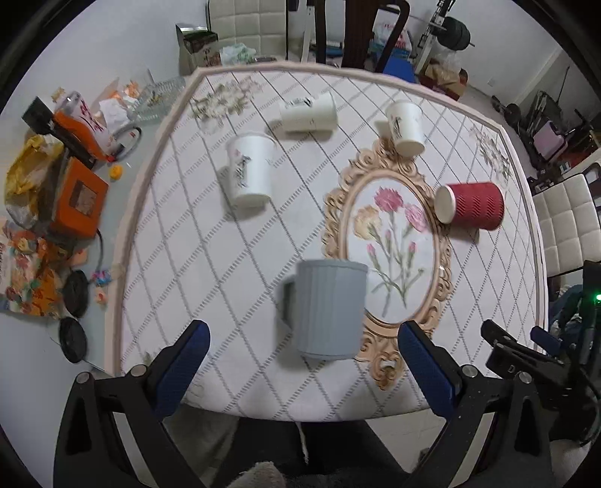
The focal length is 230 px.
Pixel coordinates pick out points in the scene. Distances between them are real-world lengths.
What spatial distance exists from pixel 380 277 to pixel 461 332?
0.176 m

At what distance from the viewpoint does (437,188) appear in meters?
0.318

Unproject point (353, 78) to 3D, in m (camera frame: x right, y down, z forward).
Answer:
(0.120, -0.409, 0.413)

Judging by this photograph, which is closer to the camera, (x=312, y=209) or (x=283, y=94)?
(x=312, y=209)

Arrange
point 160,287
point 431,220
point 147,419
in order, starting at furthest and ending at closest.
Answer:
point 431,220 > point 160,287 > point 147,419

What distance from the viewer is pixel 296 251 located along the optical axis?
31.2 cm

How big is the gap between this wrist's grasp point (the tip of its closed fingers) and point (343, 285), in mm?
103

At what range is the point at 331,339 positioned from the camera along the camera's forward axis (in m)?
0.213

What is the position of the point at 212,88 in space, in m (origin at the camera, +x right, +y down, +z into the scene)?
(-0.201, -0.375, 0.392)

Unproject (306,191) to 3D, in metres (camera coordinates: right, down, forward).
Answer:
(0.007, -0.093, 0.334)

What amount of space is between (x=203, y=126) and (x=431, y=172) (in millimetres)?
434

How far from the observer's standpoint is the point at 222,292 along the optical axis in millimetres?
295

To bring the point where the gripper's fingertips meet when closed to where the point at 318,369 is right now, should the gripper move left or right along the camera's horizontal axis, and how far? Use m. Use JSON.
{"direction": "right", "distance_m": 0.022}

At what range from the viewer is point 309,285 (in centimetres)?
23.1

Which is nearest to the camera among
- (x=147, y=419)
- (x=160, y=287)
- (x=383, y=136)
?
(x=147, y=419)

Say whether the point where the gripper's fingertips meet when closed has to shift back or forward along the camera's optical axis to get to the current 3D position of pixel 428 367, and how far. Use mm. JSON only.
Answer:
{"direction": "back", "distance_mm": 55}

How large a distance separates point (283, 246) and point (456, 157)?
1.325ft

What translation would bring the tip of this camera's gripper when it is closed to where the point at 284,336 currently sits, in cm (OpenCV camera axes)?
(-2.2, 7.1, 15.5)

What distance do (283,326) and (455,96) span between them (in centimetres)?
226.5

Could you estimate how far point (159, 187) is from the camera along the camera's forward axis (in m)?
0.329

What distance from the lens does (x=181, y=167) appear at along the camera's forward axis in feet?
1.110

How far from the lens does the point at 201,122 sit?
0.364 metres

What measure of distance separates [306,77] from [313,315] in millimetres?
488

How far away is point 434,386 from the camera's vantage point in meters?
0.069

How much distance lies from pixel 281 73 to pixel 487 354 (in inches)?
28.02

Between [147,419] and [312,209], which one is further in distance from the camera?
[312,209]
